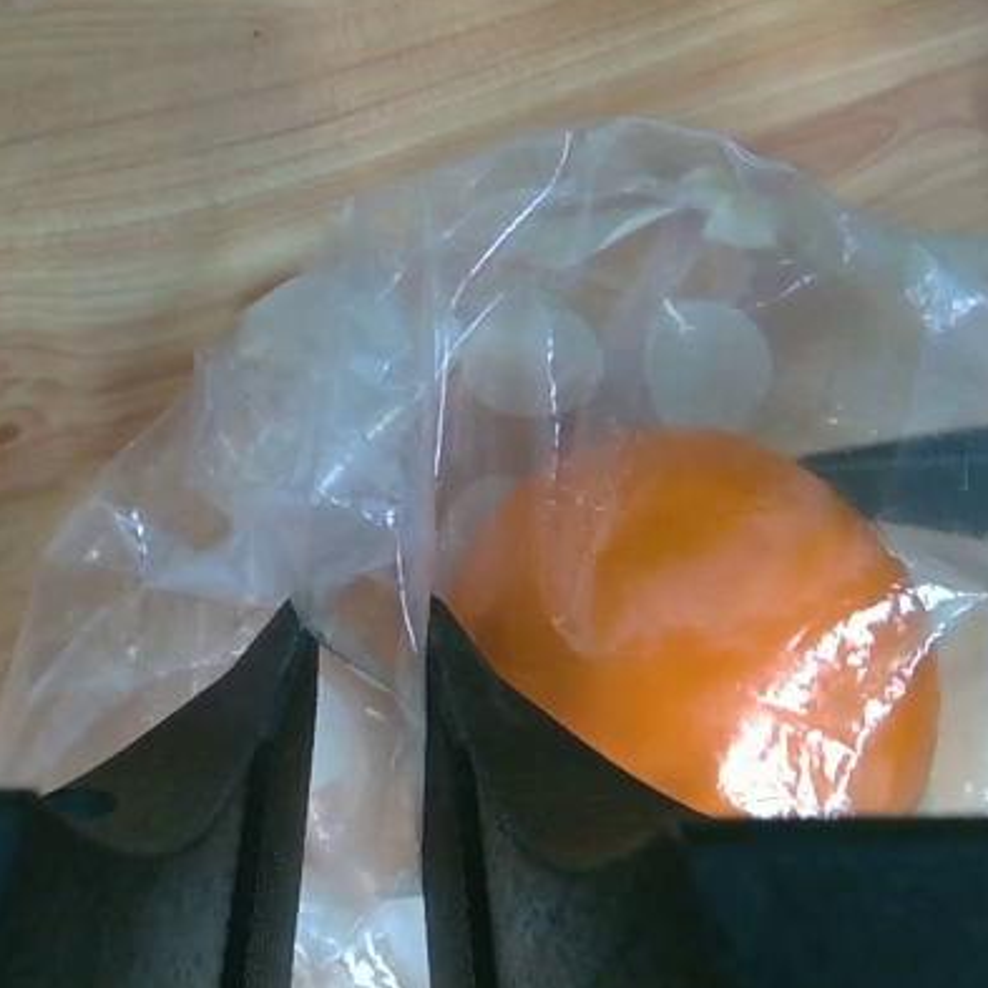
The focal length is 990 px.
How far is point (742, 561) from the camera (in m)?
0.144
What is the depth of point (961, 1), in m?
0.210
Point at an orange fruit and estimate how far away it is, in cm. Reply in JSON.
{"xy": [669, 589], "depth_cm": 14.2}
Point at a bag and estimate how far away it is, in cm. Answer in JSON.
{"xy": [602, 388], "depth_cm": 18.5}
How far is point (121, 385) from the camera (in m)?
0.161
